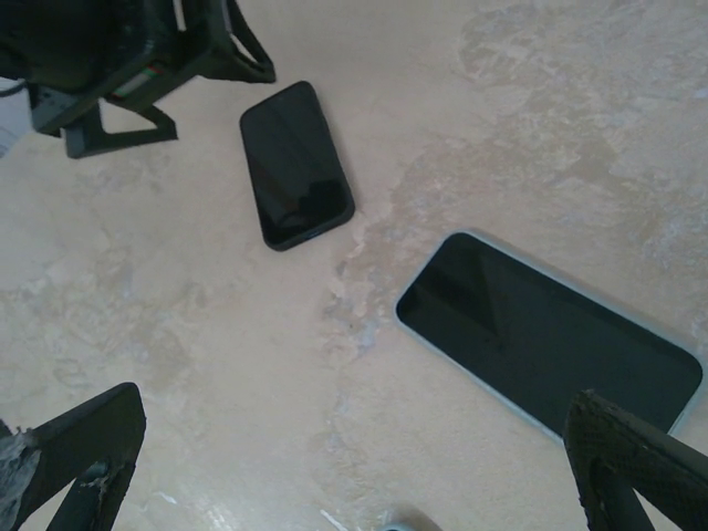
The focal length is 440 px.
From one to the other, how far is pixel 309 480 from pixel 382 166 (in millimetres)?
218

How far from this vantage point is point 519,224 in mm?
273

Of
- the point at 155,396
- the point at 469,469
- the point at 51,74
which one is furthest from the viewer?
the point at 155,396

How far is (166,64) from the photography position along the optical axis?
0.203 m

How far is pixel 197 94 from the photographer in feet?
1.462

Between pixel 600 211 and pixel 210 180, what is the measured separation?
0.305 meters

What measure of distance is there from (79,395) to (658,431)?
0.388m

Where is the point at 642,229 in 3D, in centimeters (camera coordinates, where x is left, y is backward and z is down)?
(-16.6, -24.6, -1.9)

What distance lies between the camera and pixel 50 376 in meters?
0.361

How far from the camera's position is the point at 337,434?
0.260 meters

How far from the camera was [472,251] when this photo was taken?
0.268m

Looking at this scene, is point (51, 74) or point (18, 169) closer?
point (51, 74)

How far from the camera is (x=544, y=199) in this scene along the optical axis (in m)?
0.273

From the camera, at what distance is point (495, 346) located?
0.242 metres

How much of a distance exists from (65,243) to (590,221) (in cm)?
45.4

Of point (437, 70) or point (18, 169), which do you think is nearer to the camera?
point (437, 70)

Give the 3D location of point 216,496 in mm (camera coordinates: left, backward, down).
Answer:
(85, -271, 146)
